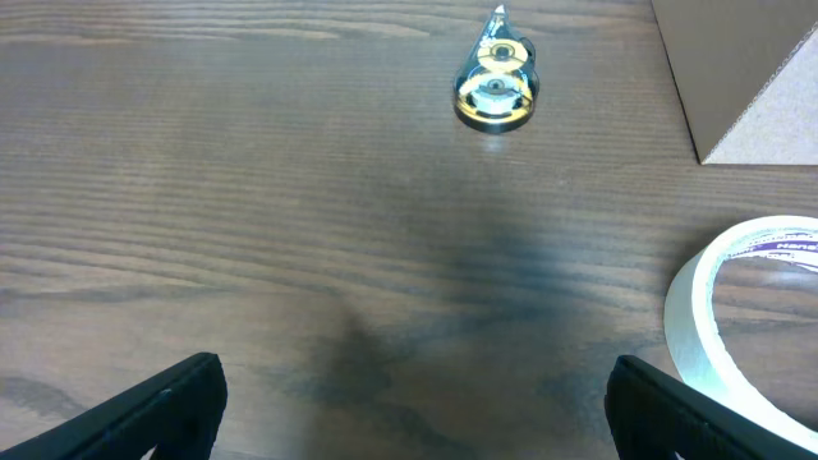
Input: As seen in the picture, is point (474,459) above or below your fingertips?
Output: Below
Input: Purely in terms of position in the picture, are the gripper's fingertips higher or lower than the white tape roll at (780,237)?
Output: Lower
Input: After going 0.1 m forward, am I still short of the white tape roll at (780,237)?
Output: No
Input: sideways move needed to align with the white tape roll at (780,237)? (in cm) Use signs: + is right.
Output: 15.0
